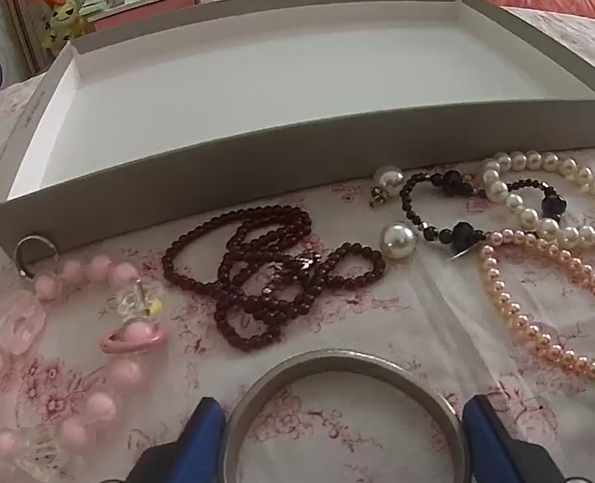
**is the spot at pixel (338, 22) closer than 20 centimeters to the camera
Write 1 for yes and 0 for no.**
0

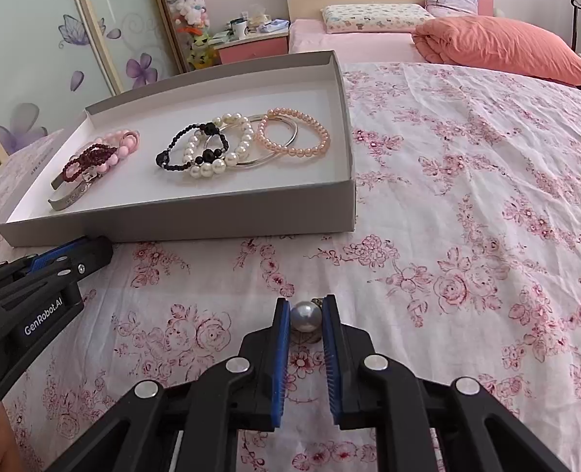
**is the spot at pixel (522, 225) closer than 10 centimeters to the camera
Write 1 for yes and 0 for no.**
0

